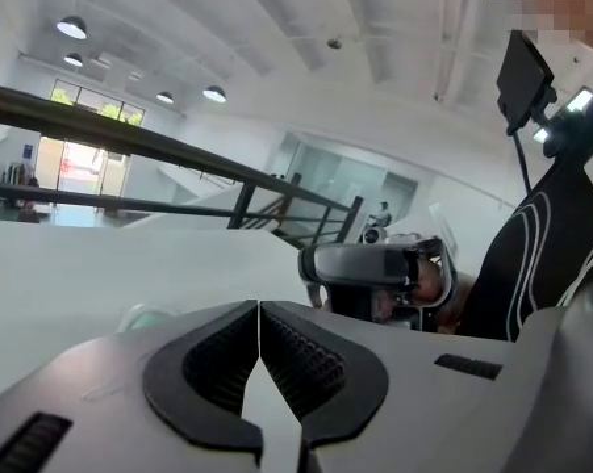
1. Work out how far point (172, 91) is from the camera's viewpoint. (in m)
5.241 metres
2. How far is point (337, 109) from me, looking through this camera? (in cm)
411.6 centimetres
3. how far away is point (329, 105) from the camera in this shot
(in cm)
416.6 centimetres
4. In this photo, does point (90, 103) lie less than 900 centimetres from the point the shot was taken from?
Yes
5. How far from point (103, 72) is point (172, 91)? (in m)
2.644 metres
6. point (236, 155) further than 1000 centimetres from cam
No
